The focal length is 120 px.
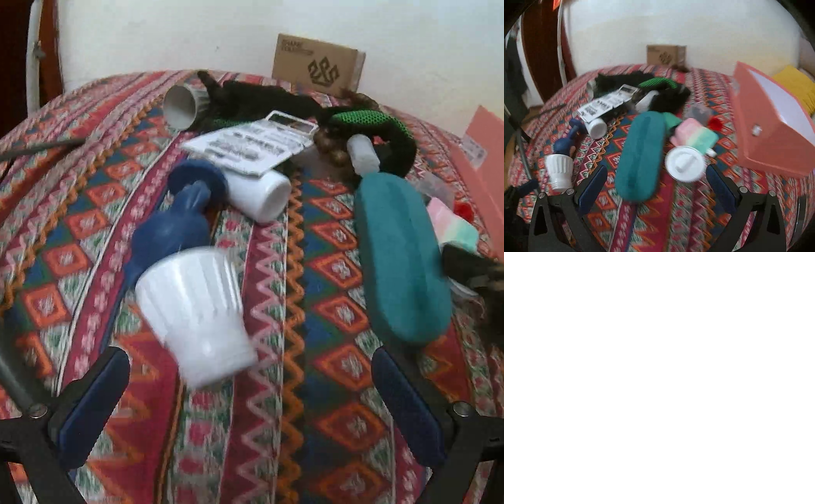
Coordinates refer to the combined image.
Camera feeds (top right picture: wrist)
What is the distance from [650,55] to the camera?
487 mm

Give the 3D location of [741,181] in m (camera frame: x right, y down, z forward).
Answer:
(0.144, 0.086, 0.158)

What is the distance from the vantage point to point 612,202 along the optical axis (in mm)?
145

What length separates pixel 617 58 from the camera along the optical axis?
22.46 inches

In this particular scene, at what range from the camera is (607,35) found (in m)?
0.461

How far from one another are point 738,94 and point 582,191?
0.371 meters

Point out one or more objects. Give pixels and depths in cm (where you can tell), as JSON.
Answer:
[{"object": "white round lid", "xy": [685, 163]}, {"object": "pastel block", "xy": [694, 134], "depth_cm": 21.5}, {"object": "teal case", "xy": [641, 155], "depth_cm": 15.0}, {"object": "pink open container", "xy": [772, 126]}]

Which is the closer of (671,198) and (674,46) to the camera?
(671,198)

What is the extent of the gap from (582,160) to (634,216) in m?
0.144

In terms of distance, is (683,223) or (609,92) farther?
(609,92)

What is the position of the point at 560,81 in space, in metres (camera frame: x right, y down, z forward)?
(-0.685, -0.358, 0.581)

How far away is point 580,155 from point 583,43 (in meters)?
0.746

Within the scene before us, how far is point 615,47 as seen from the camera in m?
0.522

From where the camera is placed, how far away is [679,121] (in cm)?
24.0

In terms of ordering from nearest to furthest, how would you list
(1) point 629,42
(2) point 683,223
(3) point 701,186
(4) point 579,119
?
(2) point 683,223 < (3) point 701,186 < (4) point 579,119 < (1) point 629,42

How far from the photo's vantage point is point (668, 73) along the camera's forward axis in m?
0.455

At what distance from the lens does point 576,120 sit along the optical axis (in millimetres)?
215

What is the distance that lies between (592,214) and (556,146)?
0.480 ft
